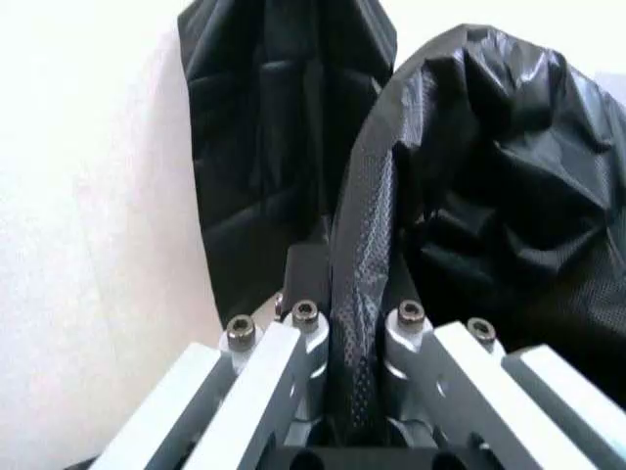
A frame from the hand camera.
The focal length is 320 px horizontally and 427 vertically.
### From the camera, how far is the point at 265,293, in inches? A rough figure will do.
Roughly 17 inches

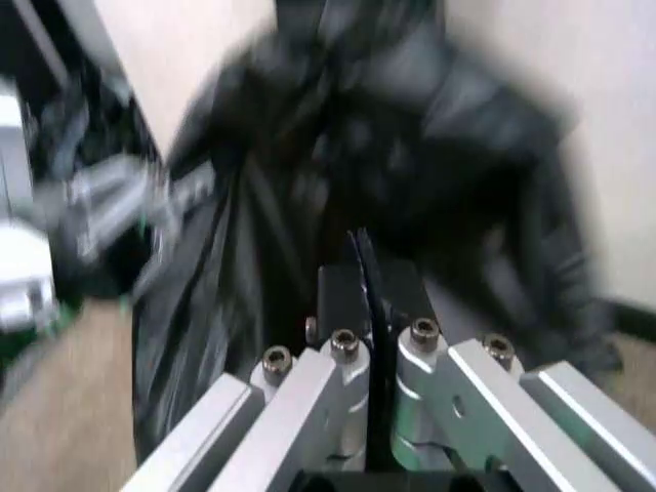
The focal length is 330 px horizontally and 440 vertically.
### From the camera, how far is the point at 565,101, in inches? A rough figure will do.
Roughly 15 inches

